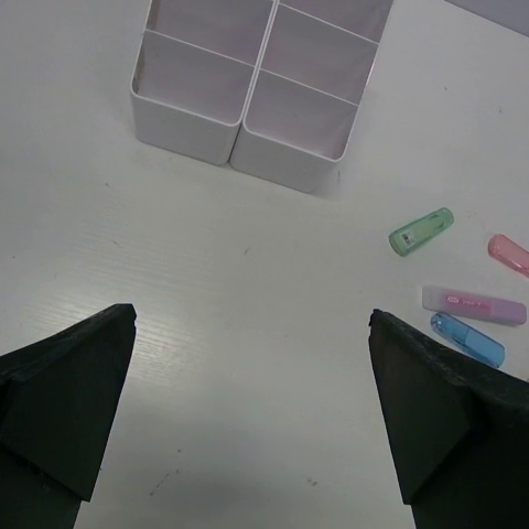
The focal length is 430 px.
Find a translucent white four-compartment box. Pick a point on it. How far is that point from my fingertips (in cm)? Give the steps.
Where the fingertips would meet: at (249, 317), depth ~ 14.9 cm
Translucent white four-compartment box: at (252, 85), depth ~ 35.6 cm
Ahead = object depth - fingertip depth = 35.6 - 14.9 = 20.7 cm
Right of the fingertips ~ -0.5 cm
Down from the fingertips ~ -16.8 cm
Straight-line distance = sqrt(ahead**2 + right**2 + down**2) = sqrt(20.7**2 + (-0.5)**2 + (-16.8)**2) = 26.7 cm
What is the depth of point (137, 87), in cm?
35.8
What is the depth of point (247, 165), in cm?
41.7
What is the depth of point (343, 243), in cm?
44.2
